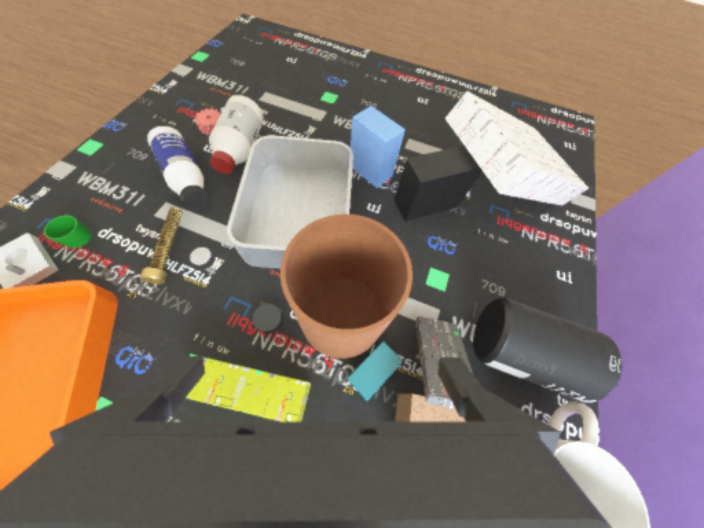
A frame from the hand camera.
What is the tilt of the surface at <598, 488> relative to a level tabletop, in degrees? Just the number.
86
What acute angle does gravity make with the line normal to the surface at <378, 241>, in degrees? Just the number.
90
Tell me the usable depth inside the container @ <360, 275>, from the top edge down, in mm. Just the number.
130
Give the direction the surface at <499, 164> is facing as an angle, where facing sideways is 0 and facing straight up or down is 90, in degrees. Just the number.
26
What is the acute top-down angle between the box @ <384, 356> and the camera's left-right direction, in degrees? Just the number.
43
